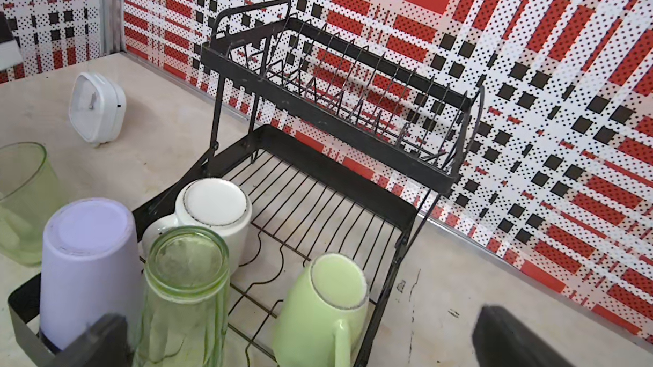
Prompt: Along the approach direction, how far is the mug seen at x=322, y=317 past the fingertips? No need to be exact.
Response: 0.15 m

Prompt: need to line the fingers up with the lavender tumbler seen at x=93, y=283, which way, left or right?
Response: left

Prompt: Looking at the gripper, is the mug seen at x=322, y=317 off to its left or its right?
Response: right

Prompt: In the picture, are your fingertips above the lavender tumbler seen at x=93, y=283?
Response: no

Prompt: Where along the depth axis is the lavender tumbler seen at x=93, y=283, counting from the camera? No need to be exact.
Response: 0.27 m

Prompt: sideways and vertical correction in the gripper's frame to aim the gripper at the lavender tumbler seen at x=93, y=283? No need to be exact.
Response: left: 0.16 m, down: 0.13 m

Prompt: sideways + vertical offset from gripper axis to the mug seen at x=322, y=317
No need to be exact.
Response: right: 0.02 m, down: 0.18 m

